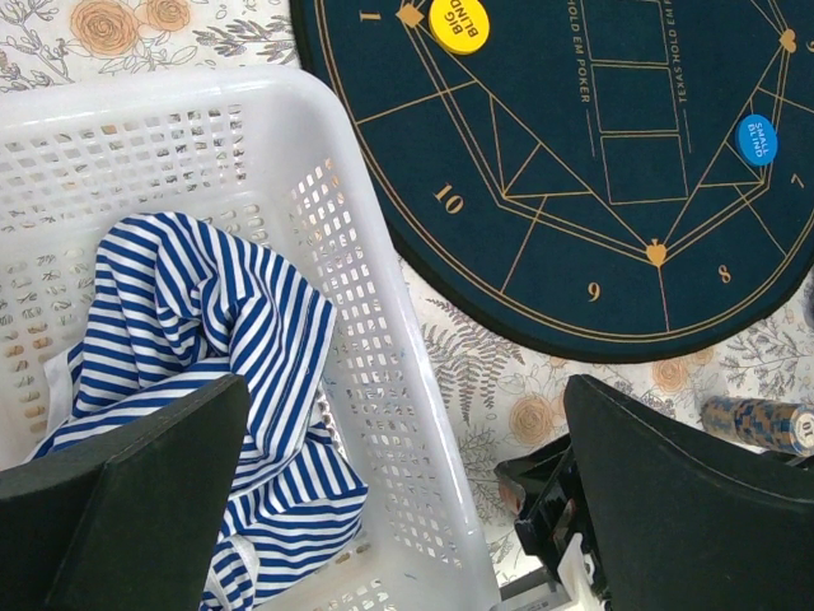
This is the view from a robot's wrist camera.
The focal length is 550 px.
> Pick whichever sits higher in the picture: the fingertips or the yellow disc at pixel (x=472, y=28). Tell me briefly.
The yellow disc at pixel (x=472, y=28) is higher in the picture.
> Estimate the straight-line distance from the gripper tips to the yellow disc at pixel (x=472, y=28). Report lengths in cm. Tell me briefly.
Looks like 37.8 centimeters.
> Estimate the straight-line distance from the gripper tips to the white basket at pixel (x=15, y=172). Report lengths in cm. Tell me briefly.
Looks like 24.7 centimeters.
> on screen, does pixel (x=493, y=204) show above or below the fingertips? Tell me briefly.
In the photo, pixel (x=493, y=204) is above the fingertips.
